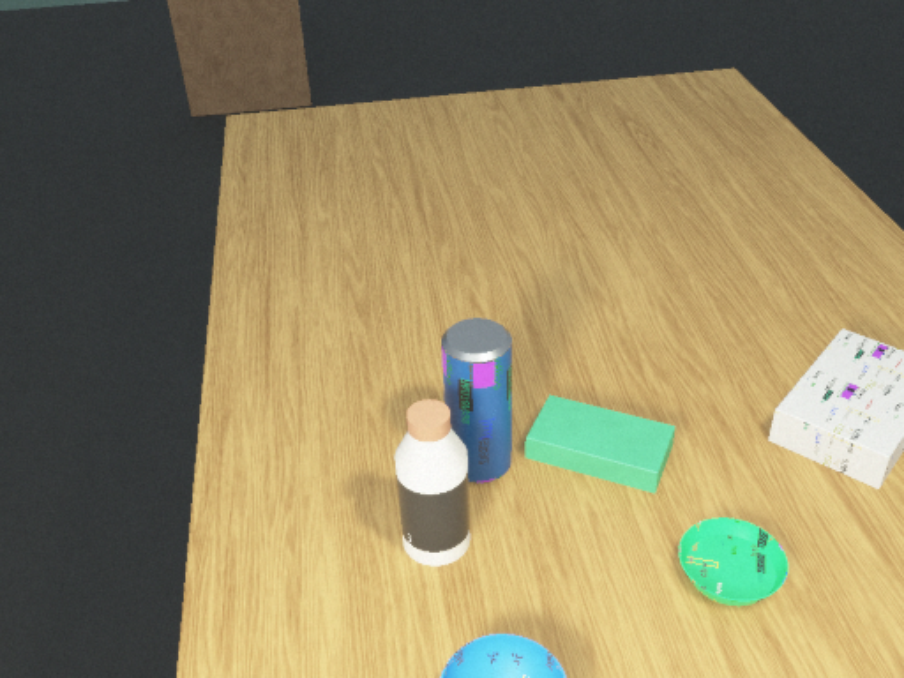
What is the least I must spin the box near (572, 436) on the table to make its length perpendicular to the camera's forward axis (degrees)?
24°.
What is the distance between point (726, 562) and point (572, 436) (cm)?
15.6 cm.
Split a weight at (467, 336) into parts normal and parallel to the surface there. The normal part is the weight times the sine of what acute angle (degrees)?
90°.
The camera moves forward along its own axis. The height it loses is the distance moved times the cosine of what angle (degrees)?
53°.
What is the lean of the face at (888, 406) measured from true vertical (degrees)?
90°.
